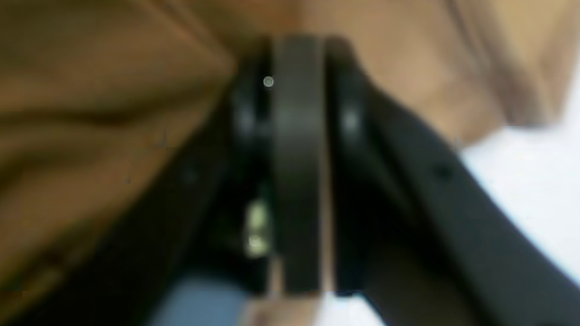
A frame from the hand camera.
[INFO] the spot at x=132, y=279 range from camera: 2.6 in
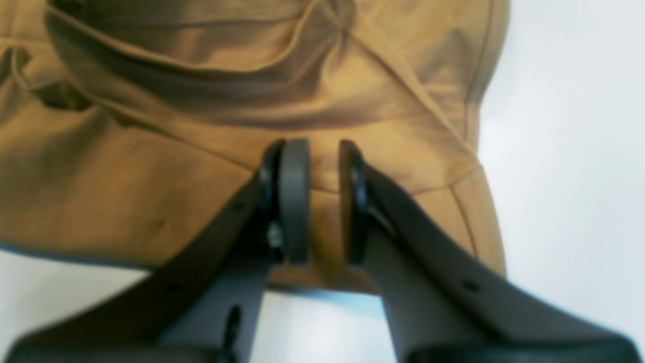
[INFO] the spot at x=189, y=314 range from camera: 2.0 in
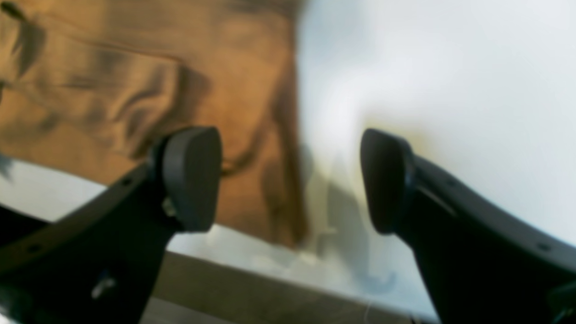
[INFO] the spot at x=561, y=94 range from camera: 5.0 in
